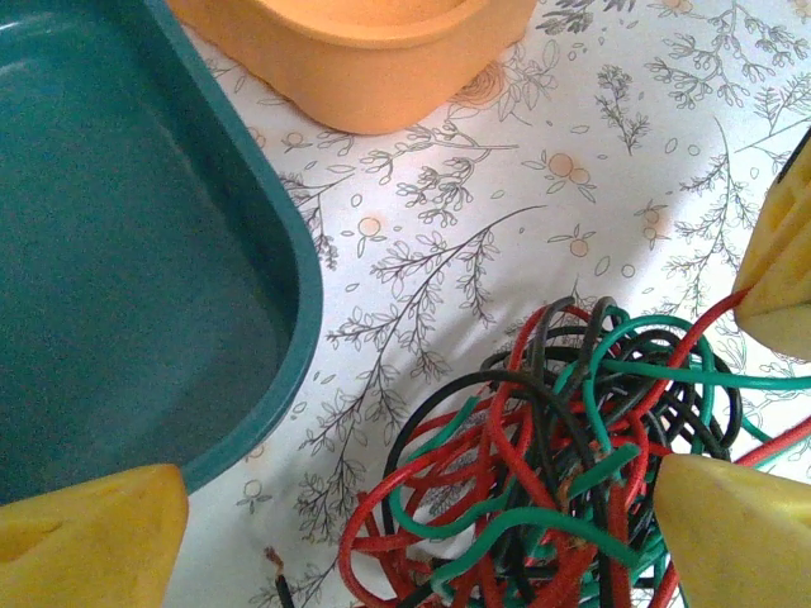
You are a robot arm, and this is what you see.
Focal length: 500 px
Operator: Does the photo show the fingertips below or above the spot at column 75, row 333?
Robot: below
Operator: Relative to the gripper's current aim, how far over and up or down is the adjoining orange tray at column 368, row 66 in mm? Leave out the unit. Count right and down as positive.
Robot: (-17, -72)
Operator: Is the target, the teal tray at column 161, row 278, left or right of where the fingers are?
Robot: left
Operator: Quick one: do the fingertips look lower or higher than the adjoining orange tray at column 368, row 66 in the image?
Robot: lower
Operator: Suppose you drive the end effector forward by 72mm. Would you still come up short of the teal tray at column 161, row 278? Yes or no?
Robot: yes
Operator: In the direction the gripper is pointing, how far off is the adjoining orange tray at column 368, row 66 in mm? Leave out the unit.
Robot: 118
